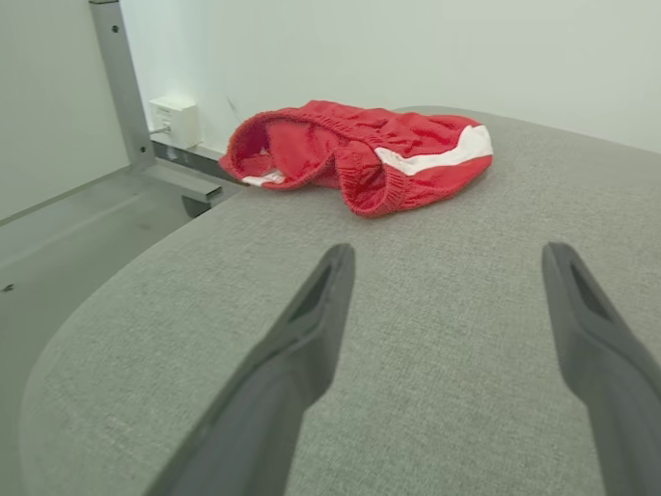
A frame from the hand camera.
is the camera less than 0.65 metres away from the garment @ (366, 151)
=> yes
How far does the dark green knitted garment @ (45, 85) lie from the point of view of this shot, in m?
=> not in view
Identify the one closer to the camera: the spot at pixel (404, 202) or the spot at pixel (309, 306).
=> the spot at pixel (309, 306)
